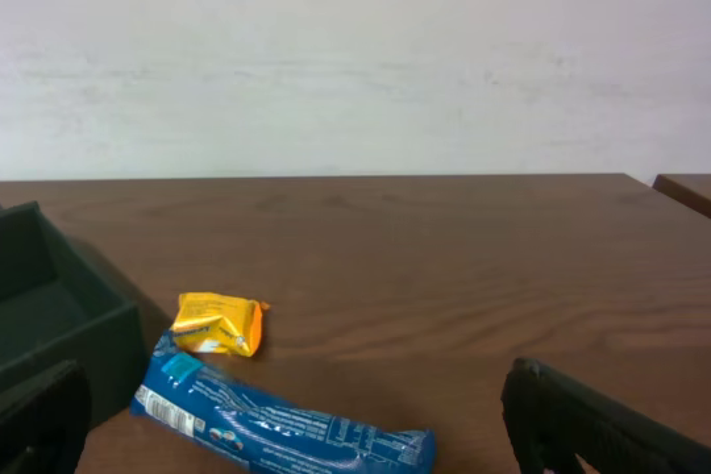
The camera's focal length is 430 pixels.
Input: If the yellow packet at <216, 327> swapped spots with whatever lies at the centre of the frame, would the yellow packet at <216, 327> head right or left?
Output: Right
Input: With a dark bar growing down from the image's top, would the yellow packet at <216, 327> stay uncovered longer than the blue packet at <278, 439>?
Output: No
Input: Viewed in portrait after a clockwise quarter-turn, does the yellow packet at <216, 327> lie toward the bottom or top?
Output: Top
